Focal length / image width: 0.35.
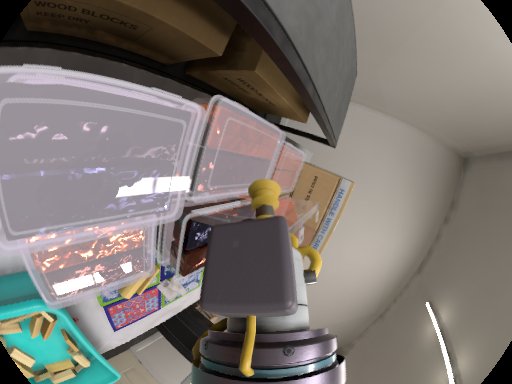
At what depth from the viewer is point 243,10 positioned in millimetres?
87

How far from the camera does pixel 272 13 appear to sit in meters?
0.103

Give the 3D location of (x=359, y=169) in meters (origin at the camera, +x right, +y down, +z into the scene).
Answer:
(1.245, -0.271, 1.886)

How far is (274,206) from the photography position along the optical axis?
0.124 m

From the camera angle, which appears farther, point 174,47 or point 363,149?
point 363,149

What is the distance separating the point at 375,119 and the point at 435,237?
67.39 inches

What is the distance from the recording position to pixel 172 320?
90.1 centimetres

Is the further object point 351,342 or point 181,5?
point 351,342

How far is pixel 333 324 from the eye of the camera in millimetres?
2117

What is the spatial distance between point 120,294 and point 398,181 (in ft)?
8.097

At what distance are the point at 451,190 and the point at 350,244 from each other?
1591 mm

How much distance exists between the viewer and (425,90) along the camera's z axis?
77.1cm

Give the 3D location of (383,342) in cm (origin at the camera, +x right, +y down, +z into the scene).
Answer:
(158.0, 186.6, 122.4)

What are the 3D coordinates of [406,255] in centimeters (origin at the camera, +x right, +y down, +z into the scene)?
(193.1, 81.5, 160.8)

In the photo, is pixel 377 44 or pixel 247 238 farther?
pixel 377 44

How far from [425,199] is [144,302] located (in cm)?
264.0

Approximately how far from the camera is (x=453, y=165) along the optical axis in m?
1.206

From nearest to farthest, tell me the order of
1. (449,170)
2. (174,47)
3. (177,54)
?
1. (174,47)
2. (177,54)
3. (449,170)

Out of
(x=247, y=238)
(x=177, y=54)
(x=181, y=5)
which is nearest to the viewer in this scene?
(x=247, y=238)

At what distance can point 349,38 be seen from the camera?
0.327m

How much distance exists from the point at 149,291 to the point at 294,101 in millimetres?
747

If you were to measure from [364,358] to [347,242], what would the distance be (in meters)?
1.749

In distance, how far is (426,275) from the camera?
1.246 meters
